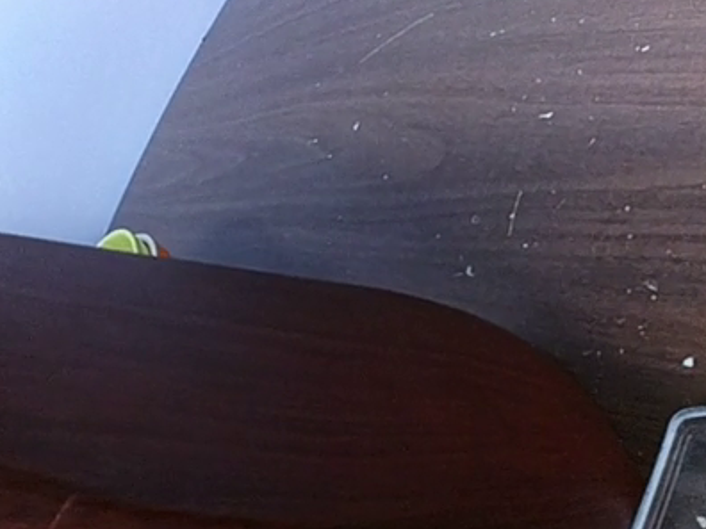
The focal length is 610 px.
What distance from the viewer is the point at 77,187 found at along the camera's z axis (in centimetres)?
63.0

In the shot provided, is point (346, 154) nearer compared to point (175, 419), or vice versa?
point (175, 419)

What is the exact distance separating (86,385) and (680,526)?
143 mm

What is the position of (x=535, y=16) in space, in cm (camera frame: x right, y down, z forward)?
(8.2, -11.6, 25.6)

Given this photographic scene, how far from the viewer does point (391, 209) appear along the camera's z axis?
0.27 metres

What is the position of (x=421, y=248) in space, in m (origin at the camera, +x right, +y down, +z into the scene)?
(0.028, -0.007, 0.247)

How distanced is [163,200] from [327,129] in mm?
215

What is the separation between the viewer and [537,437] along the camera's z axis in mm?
124

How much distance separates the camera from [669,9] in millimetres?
202

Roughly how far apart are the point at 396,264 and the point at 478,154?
58 mm

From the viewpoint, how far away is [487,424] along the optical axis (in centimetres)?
12.1

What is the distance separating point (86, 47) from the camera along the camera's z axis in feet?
2.00

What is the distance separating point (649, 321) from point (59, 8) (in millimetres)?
667

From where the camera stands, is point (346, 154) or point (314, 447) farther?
point (346, 154)

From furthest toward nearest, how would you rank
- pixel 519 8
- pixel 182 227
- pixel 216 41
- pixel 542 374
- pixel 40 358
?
pixel 216 41
pixel 182 227
pixel 519 8
pixel 542 374
pixel 40 358

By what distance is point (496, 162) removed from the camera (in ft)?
0.77

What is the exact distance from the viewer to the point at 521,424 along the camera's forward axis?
0.415ft

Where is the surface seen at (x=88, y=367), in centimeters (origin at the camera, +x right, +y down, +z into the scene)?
(-4.4, 1.6, 9.4)

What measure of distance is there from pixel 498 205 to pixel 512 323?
50 mm

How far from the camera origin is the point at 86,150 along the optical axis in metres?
0.63

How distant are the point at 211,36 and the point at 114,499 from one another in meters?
0.62

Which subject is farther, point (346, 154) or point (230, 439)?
point (346, 154)

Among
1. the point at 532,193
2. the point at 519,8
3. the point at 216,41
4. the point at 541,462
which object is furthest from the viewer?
the point at 216,41
